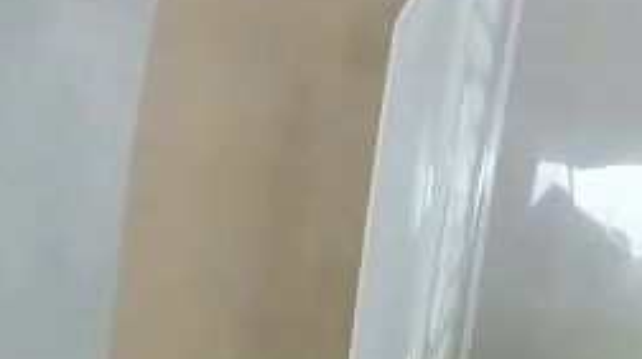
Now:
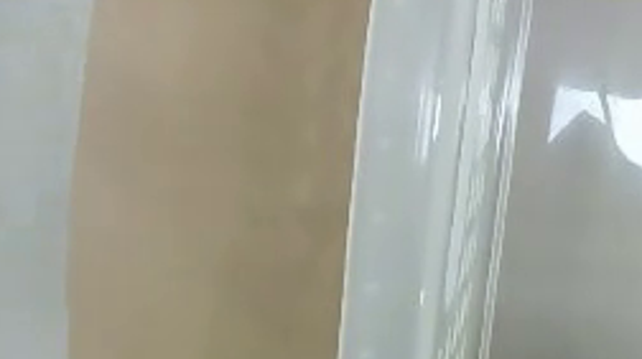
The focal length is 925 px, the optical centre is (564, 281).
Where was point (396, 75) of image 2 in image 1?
[398, 159]
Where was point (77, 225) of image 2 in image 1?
[119, 268]
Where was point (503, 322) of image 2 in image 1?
out of view
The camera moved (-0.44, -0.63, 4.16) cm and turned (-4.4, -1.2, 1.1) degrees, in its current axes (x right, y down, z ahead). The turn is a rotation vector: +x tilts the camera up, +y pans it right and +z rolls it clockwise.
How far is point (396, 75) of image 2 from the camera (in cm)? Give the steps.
Same point in image 1: (398, 159)
Lens distortion: small
With the camera's turn undone = (398, 159) rotated by (4.4, 1.2, -1.1) degrees = (413, 89)
Disparity in x = 413 − 396 = 17 px
Pixels from centre = 413 − 564 = -151 px
Depth = (focal length × move right − pixels from centre × move ahead) / disparity = (925 × (-0.44) − (-151) × 4.16) / 17 = (-407 − (-628.16)) / 17 = 221.16 / 17 = 13.0 cm
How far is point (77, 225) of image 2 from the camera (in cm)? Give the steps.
Same point in image 1: (119, 268)
Lens distortion: too large to triangulate
Estimated depth ≈ 19.5 cm
